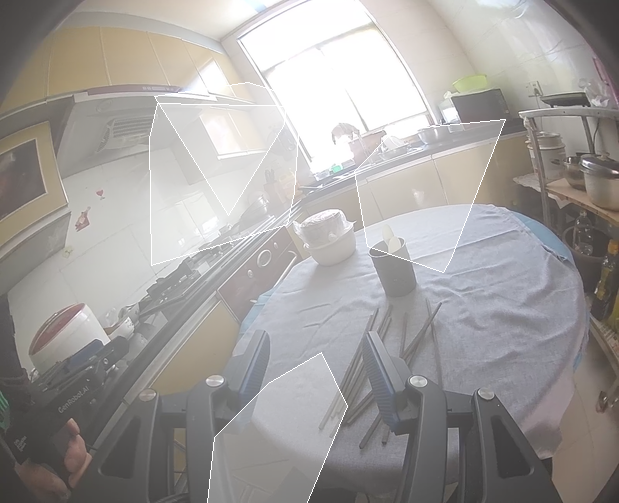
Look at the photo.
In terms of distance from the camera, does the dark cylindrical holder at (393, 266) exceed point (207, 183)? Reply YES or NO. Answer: NO
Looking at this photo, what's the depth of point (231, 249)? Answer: 87 cm
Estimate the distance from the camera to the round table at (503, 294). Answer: 32 cm
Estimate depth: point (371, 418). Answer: 27 cm
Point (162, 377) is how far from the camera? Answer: 43 cm
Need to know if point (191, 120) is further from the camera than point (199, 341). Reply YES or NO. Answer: YES
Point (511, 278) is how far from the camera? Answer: 33 cm
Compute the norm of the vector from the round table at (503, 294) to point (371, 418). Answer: 30 cm
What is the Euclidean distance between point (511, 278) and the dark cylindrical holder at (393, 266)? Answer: 24 cm
